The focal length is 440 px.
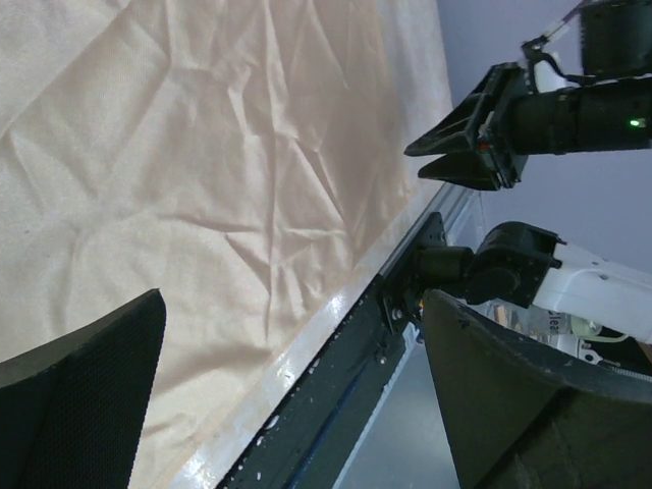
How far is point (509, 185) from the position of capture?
0.45 meters

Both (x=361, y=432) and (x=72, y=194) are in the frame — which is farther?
(x=361, y=432)

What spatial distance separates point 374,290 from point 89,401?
400 millimetres

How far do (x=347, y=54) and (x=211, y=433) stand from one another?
1.154 ft

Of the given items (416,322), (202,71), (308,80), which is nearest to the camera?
(202,71)

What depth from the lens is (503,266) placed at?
0.46 m

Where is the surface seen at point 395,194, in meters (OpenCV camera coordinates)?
(0.080, -0.059, 0.521)

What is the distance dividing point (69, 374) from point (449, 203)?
2.098 ft

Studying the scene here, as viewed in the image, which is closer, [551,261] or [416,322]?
[551,261]

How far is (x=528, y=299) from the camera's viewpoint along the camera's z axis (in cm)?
46.6

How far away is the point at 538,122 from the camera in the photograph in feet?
1.33

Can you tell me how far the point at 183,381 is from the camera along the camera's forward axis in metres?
0.27

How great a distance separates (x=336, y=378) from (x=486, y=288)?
0.617 feet

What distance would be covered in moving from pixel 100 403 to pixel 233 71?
0.26 metres

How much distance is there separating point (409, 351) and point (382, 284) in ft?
0.37

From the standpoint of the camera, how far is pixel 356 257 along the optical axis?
44.7 centimetres

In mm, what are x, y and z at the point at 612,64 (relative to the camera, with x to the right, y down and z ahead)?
(220, -139, 353)

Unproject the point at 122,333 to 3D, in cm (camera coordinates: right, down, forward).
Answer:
(-5.1, 2.3, 10.8)

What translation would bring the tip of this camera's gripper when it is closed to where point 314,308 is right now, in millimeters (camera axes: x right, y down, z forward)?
(0, 36, 237)

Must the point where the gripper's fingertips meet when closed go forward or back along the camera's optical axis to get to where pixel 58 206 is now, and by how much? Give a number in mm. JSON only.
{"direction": "forward", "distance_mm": 54}

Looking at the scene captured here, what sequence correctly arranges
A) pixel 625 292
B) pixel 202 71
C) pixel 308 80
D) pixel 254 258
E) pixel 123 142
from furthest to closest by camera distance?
pixel 625 292 → pixel 308 80 → pixel 254 258 → pixel 202 71 → pixel 123 142

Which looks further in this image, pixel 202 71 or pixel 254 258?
pixel 254 258

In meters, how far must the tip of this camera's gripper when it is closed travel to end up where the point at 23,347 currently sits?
0.14

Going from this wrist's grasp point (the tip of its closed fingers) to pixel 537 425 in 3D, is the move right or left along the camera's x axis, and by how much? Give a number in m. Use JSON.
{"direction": "right", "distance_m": 0.049}

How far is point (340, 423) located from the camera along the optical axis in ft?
1.37

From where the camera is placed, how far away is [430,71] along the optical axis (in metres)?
0.60

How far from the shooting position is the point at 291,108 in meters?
0.35
